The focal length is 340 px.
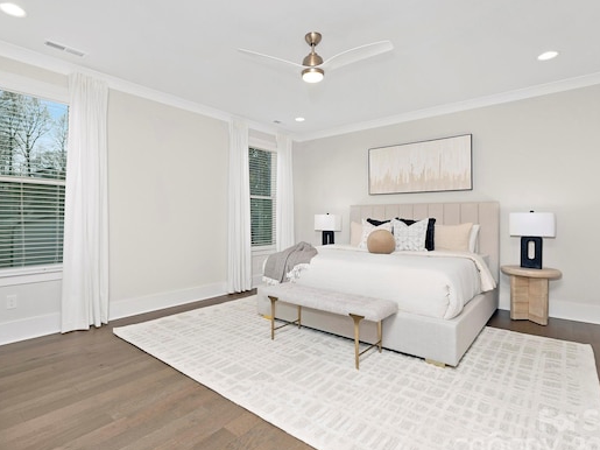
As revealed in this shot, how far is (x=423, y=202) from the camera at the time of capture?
4946 mm

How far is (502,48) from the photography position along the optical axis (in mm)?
3127

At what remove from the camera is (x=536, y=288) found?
12.4ft

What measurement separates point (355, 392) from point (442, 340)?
821 mm

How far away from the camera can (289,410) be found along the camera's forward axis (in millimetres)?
2001

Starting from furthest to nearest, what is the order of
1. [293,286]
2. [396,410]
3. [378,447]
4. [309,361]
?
[293,286]
[309,361]
[396,410]
[378,447]

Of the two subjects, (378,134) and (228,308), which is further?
(378,134)

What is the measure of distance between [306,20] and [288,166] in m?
3.42

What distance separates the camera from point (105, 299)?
3.58 metres

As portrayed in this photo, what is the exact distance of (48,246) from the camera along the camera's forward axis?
3.30 metres

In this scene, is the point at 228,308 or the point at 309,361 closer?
the point at 309,361

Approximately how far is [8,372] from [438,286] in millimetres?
3353

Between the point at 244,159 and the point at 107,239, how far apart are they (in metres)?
2.31

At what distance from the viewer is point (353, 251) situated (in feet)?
13.4

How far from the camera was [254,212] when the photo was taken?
5655 millimetres

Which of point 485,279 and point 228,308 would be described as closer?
point 485,279

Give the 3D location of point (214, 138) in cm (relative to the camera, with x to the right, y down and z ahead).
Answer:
(-124, -126, 486)

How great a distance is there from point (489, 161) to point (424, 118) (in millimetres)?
1065

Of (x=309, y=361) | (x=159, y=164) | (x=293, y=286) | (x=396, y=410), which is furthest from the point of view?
(x=159, y=164)

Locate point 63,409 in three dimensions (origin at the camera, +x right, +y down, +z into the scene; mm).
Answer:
(-1449, 1130, 1988)

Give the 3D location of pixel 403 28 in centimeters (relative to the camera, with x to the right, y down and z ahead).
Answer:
(83, -158, 277)

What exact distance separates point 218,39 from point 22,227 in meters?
2.57

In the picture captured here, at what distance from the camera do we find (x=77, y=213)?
131 inches
